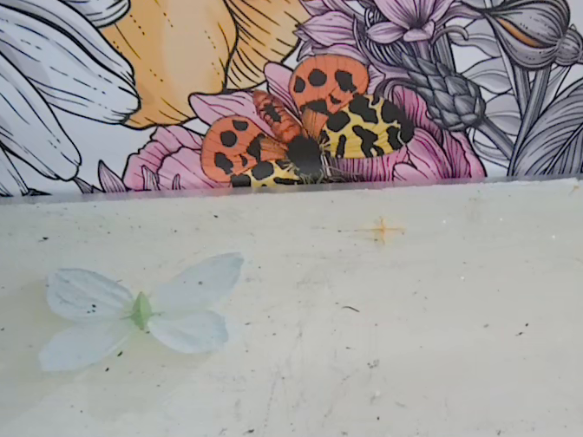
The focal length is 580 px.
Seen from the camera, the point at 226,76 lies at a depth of 44cm.
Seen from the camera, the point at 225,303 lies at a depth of 34cm.
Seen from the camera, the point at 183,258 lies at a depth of 38cm.
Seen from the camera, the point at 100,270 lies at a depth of 37cm.
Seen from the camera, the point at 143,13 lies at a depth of 43cm.
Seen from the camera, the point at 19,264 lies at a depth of 39cm.
